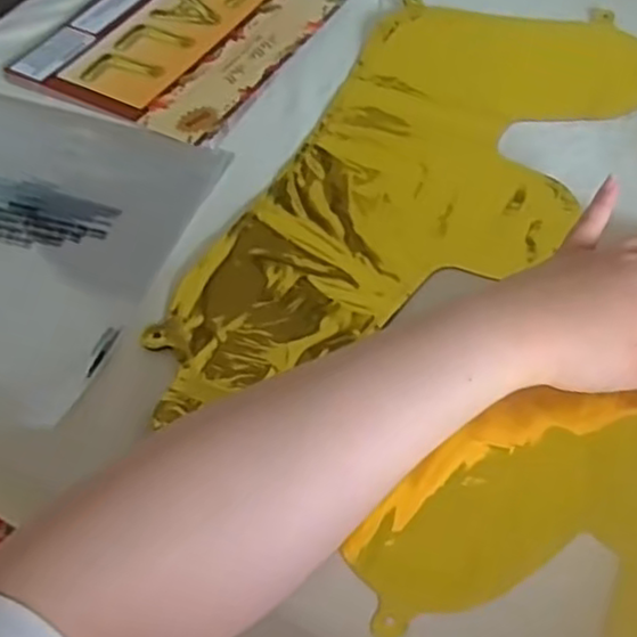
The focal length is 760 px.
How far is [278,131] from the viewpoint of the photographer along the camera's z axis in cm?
53.7

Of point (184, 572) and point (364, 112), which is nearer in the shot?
point (184, 572)

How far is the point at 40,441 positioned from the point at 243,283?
134mm

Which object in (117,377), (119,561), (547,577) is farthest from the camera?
(117,377)

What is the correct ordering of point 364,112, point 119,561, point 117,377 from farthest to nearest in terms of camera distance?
point 364,112 → point 117,377 → point 119,561

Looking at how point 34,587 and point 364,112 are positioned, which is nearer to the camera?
point 34,587

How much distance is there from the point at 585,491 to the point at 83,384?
0.268 metres

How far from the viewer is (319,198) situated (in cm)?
51.0

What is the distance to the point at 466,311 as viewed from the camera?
0.380m

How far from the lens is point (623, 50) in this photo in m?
0.553

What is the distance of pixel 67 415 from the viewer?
0.420 m

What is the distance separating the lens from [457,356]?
1.197 feet

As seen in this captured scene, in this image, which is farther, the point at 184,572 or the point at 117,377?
the point at 117,377

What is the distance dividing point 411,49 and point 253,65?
117 mm

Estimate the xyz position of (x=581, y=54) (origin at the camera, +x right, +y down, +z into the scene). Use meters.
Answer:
(0.203, -0.204, 0.559)

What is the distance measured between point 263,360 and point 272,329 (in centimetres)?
2.3

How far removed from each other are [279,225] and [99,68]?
0.652ft

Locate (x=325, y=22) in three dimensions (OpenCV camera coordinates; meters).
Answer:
(0.009, -0.229, 0.599)

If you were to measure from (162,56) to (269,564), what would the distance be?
0.402 meters

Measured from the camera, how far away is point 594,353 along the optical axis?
367 mm

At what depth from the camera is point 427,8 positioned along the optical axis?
589 millimetres

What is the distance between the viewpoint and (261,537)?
321mm

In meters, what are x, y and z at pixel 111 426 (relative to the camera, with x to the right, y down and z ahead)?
(-0.100, 0.055, 0.413)
